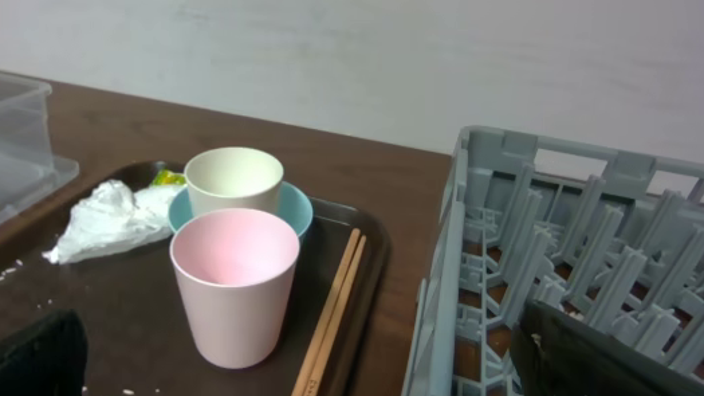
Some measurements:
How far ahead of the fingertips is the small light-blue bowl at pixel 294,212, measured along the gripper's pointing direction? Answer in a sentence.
The small light-blue bowl lies ahead of the gripper tips, along the gripper axis, by 0.258 m.
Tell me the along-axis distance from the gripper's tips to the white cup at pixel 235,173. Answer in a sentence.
To be level with the white cup at pixel 235,173, the gripper must still advance 0.256 m.
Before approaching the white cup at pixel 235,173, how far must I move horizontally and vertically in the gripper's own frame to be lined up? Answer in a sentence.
The gripper should go 0.048 m to the left and 0.070 m down.
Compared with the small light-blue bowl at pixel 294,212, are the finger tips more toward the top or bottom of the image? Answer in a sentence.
The finger tips are closer to the bottom edge than the small light-blue bowl at pixel 294,212.
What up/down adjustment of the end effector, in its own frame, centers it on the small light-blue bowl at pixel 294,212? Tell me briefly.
It's 0.107 m down in the gripper's frame.
